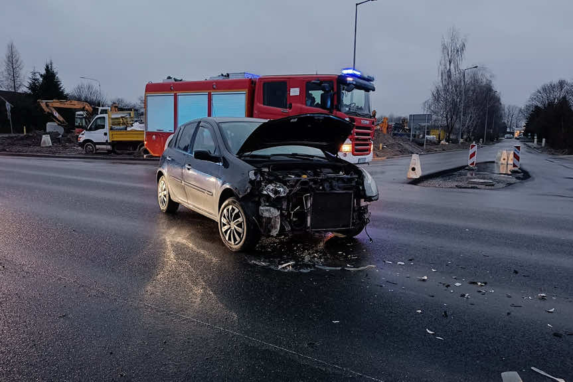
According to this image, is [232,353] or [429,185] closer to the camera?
[232,353]

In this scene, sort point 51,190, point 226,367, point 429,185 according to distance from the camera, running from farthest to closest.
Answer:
1. point 429,185
2. point 51,190
3. point 226,367

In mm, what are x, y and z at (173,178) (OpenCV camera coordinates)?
(-1924, -215, 7293)

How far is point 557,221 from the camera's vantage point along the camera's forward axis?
25.9 feet

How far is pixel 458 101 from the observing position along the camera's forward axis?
57.1 m

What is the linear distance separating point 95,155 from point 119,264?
22.1m

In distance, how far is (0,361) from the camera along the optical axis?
2846 mm

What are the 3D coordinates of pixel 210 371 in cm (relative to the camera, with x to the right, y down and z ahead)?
(-49, 116, 275)

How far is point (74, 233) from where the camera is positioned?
6.33 meters

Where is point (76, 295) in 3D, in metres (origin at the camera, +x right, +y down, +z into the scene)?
(-1.95, 0.97, 3.97)

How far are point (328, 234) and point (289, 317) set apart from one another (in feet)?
9.49

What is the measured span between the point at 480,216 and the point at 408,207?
1.43 m

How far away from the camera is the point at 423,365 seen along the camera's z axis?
9.36 feet

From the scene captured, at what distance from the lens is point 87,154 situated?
25.9 m

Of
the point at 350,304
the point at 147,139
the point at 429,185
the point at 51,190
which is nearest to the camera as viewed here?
the point at 350,304

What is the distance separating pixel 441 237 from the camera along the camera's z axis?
21.1ft

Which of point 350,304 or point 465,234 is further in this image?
point 465,234

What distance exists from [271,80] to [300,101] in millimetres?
1411

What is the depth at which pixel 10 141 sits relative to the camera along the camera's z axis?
35562 mm

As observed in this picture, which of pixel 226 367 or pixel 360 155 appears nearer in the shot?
pixel 226 367

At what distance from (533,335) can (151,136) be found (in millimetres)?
16727

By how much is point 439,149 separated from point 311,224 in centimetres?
4788

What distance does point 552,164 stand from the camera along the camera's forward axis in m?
25.6
